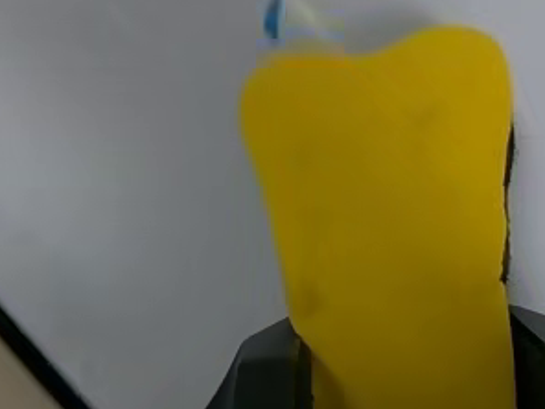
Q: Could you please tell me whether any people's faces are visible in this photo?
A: No, none are visible.
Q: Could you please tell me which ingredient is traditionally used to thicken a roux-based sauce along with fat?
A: Flour
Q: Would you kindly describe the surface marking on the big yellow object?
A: Mostly plain, with faint darker smudges
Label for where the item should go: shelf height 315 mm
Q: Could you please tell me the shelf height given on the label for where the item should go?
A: The label gives a shelf height of 315 mm.
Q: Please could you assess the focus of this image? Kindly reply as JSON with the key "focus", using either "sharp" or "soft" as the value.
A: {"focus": "soft"}
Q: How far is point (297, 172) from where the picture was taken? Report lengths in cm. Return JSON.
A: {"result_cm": 8.8}
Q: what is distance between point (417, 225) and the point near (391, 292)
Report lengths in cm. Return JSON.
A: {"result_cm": 0.8}
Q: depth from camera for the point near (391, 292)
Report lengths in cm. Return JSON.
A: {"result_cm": 8.1}
